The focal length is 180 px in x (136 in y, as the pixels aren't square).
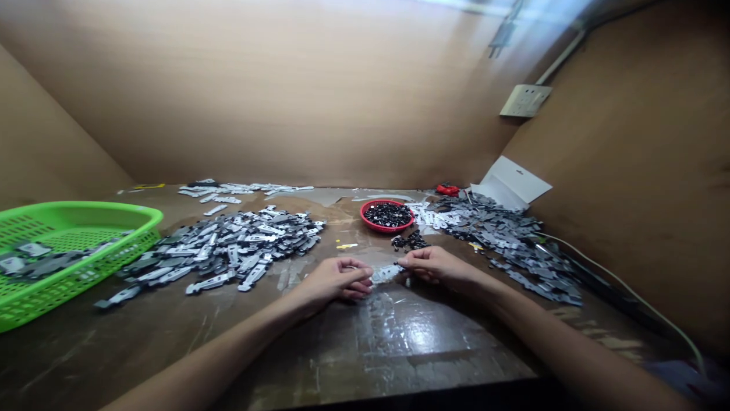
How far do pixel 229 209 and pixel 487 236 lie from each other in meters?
0.696

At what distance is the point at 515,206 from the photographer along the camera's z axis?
1.842 feet

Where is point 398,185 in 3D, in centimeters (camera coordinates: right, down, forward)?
(12.6, -10.3, 69.0)

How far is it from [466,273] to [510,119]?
0.621m

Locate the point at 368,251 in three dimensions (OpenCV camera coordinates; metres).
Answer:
(0.008, 0.135, 0.404)

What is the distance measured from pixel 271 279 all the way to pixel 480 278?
1.126 ft

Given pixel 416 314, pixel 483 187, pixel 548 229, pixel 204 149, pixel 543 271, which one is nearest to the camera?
pixel 416 314

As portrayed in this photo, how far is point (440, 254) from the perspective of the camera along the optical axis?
31.8 centimetres

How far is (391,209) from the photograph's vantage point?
0.507m

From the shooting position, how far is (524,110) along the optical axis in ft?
1.611

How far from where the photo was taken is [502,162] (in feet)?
2.009

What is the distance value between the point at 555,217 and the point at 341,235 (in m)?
0.546

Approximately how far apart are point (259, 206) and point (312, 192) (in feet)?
0.566

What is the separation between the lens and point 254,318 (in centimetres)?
21.2

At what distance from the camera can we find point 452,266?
288 millimetres

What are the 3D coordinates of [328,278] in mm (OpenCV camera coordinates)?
(-51, 136, 261)

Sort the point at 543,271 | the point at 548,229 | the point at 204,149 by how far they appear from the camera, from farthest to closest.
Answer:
the point at 204,149 > the point at 548,229 > the point at 543,271

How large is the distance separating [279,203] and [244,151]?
0.259m

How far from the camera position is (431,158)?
2.094 feet

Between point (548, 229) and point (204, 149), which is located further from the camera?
point (204, 149)

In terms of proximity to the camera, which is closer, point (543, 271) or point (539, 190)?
point (543, 271)

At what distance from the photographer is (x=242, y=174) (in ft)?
2.017

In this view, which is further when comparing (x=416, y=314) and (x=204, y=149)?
(x=204, y=149)
